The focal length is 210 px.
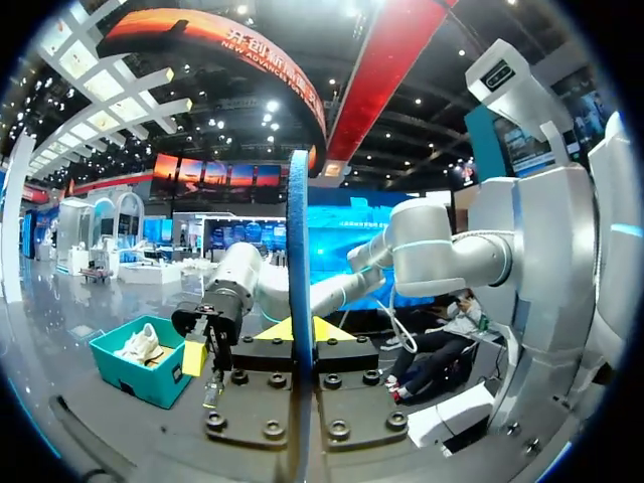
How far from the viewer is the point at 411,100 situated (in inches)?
169.24

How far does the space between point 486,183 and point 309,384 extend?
23.03 inches

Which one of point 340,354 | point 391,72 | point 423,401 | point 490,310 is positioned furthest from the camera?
point 391,72

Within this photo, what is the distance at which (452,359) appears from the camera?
115.2cm

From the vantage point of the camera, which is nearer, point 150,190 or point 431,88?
point 431,88

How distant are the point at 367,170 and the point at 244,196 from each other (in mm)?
4526

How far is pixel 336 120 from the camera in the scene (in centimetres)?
487.9

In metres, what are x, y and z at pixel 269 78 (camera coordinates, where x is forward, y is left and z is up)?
(3.192, 0.882, 3.140)

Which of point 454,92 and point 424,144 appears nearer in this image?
point 454,92

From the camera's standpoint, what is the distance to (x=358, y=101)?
405.4 cm

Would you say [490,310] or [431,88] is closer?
[490,310]

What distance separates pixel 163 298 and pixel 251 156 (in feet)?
16.978

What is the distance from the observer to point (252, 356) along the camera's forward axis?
0.072m

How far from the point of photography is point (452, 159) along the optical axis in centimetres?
630.1

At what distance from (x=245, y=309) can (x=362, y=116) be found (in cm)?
544.7

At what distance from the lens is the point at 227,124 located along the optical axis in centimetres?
517.5

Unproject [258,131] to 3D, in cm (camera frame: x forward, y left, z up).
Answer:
(569.7, 171.2, 331.6)

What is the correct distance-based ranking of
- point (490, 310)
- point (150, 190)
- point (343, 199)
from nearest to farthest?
point (490, 310), point (343, 199), point (150, 190)

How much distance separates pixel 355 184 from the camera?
7.650 meters

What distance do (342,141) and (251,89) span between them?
305.3 cm

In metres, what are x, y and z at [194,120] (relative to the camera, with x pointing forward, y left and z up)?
(4.735, 3.477, 3.496)

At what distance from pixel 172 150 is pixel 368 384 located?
26.721 feet

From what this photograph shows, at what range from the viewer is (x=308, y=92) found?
3.924 meters
